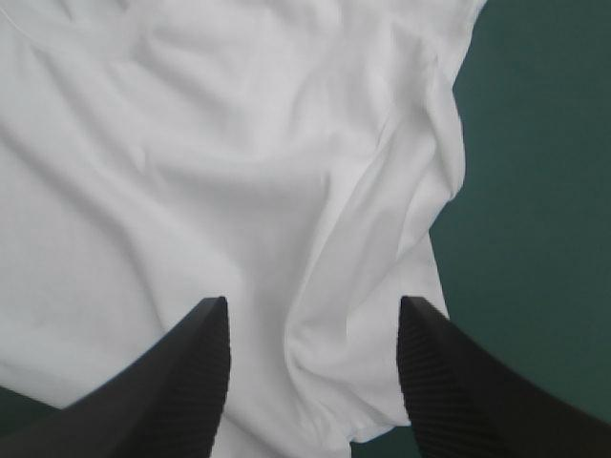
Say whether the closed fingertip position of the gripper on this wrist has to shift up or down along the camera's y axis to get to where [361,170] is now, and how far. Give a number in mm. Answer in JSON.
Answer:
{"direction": "up", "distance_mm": 54}

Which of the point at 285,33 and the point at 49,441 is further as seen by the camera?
the point at 285,33

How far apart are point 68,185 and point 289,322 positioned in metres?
0.166

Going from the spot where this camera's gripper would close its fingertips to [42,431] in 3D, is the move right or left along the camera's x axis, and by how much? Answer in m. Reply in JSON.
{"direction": "left", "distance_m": 0.037}

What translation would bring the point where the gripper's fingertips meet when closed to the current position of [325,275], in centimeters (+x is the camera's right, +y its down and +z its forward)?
(1.1, 0.9, 15.8)

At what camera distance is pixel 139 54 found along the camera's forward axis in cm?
29.2

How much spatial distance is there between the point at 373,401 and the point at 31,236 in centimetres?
23.6

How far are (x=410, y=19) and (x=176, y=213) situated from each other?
184 millimetres

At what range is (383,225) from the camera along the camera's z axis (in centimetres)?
27.8

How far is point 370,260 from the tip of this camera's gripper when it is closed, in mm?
160

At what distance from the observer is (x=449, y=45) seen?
27.8cm

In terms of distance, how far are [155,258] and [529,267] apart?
22.1 cm

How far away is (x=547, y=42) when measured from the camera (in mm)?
271

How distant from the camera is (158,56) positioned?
0.948 feet

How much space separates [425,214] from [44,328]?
9.75 inches

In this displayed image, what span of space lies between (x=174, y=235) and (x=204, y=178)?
4.0cm

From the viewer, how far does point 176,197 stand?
0.295 meters

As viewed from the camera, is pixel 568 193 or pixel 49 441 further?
pixel 568 193

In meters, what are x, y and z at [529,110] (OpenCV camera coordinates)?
(0.128, -0.055, 0.270)

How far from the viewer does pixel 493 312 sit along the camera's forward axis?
0.874 feet

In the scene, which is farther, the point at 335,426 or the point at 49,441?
the point at 335,426

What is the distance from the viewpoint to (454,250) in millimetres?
272

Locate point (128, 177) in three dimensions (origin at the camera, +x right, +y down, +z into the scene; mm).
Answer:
(-111, -18, 299)

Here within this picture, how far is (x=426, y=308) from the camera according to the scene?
109 mm

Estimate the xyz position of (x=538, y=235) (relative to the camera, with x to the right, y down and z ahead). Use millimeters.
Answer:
(131, 16, 265)
